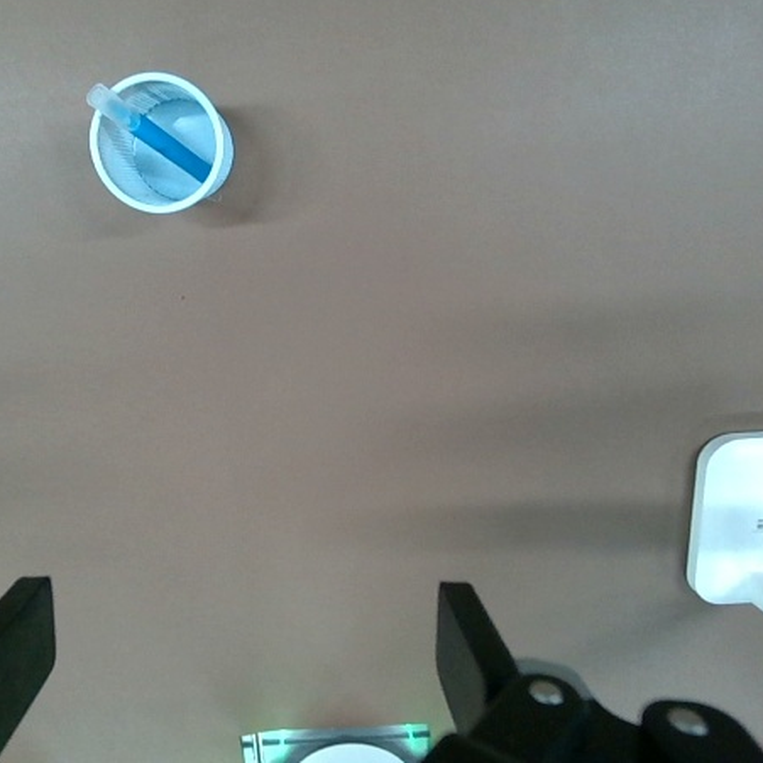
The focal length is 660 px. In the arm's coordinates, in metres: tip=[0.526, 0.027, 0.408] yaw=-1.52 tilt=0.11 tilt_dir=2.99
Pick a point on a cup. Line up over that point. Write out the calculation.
Cup: pixel (109, 178)
Spot straight below the gripper: (288, 321)
Error right in the picture ≈ -0.119 m
Error up in the picture ≈ 0.117 m
Picture right, in the arm's axes = (cos(yaw), sin(yaw)) = (cos(-1.52), sin(-1.52)) = (0.051, -0.999)
Picture up, in the arm's axes = (-sin(yaw), cos(yaw)) = (0.999, 0.051)
Move = error right * picture right + error up * picture up = -0.119 * (0.051, -0.999) + 0.117 * (0.999, 0.051) = (0.111, 0.125) m
Target = tip + move = (0.526, 0.027) + (0.111, 0.125) = (0.637, 0.152) m
Length of the move = sqrt(0.111^2 + 0.125^2) = 0.167 m
Already lined up (within 0.02 m)? 0.167 >= 0.02, so no
